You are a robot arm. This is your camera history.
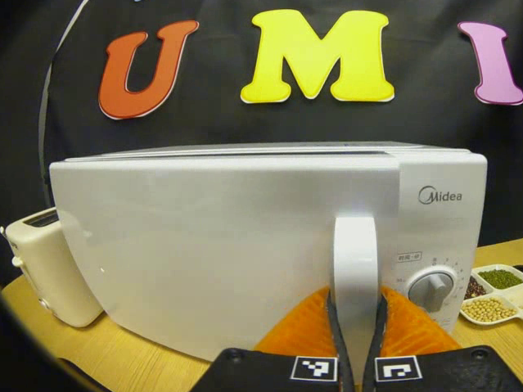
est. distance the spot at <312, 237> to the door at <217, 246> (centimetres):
5.8
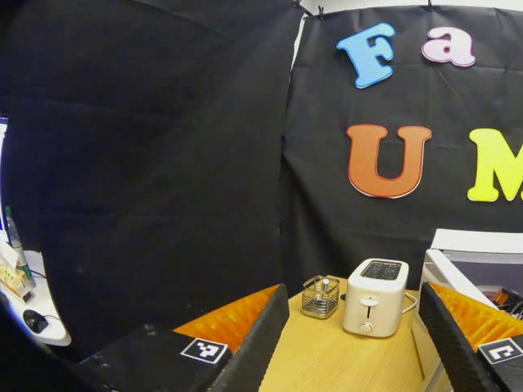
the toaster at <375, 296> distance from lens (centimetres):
43.3
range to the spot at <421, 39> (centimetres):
71.2
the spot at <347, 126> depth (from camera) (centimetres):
89.5
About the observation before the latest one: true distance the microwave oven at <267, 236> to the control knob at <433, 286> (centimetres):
11.3
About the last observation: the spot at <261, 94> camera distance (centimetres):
91.3
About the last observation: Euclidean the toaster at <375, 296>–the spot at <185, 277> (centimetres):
60.6
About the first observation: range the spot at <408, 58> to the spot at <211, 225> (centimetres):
59.7
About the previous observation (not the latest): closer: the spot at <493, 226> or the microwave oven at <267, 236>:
microwave oven at <267, 236>
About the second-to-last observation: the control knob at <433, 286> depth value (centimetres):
13.5
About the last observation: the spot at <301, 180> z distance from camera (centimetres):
98.9
